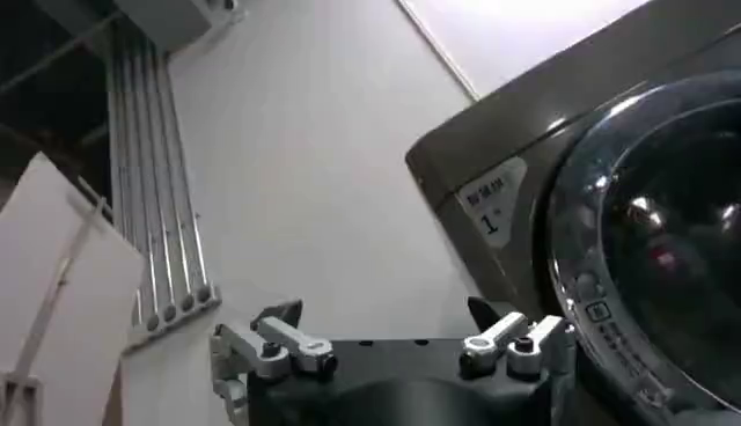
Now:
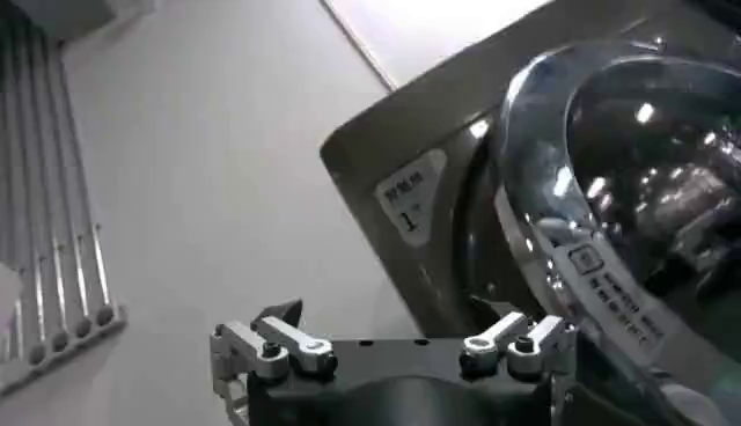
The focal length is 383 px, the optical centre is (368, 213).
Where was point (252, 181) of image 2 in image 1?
[331, 177]
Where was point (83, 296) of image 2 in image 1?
[187, 276]
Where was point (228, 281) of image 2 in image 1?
[309, 270]
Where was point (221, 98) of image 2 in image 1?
[303, 100]
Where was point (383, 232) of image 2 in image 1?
[465, 233]
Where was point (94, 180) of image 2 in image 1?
[194, 174]
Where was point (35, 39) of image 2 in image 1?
[147, 51]
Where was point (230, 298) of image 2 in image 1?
[311, 285]
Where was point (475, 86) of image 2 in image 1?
[558, 95]
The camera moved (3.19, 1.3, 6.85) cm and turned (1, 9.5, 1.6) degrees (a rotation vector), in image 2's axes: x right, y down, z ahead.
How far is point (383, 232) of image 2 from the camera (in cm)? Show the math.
Match in image 1: (465, 233)
Lens distortion: small
Corrected for the turn = (465, 233) rotated by (-1, -9.5, -1.6) degrees = (400, 237)
Disparity in x = 400 − 383 = 17 px
Pixels from centre = 400 − 368 = 32 px
Depth = (focal length × move right − pixels from centre × move ahead) / disparity = (383 × 3.19 − 32 × 6.85) / 17 = (1221.77 − 219.2) / 17 = 1002.57 / 17 = 59.0 cm
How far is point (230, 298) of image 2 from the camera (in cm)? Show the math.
Match in image 1: (311, 285)
Lens distortion: small
Corrected for the turn = (311, 285) rotated by (-1, -9.5, -1.6) degrees = (246, 297)
Disparity in x = 246 − 230 = 16 px
Pixels from centre = 246 − 368 = -122 px
Depth = (focal length × move right − pixels from centre × move ahead) / disparity = (383 × 3.19 − (-122) × 6.85) / 16 = (1221.77 − (-835.7)) / 16 = 2057.47 / 16 = 128.6 cm
